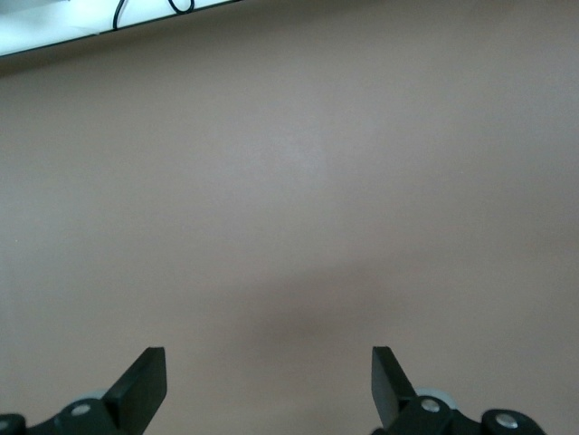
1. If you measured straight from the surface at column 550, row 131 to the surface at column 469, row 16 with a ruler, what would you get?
Approx. 0.232 meters
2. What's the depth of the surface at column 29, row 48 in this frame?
Approx. 0.602 meters
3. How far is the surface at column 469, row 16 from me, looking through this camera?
Approx. 0.568 meters
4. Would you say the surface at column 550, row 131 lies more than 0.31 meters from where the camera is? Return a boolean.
True
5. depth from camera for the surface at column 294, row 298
Approx. 0.610 meters
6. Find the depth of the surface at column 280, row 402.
Approx. 0.622 meters
